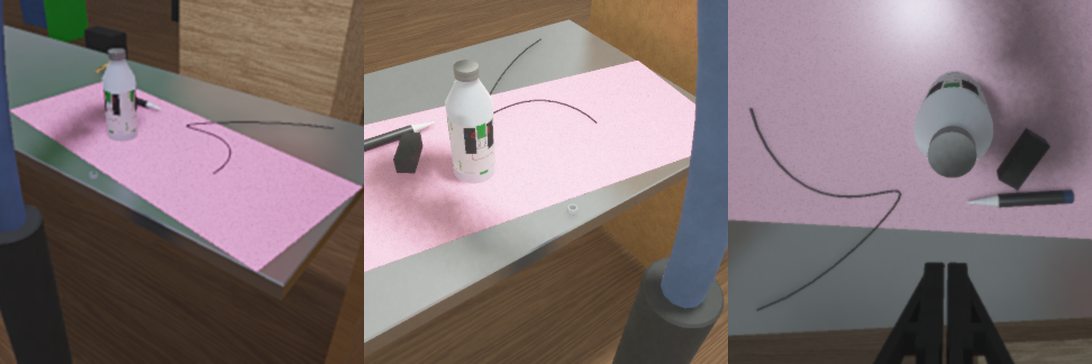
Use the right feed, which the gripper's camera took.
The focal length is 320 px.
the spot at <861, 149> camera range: 38 cm
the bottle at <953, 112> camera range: 21 cm
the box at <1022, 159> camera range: 33 cm
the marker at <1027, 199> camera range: 36 cm
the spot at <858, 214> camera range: 42 cm
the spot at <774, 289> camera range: 50 cm
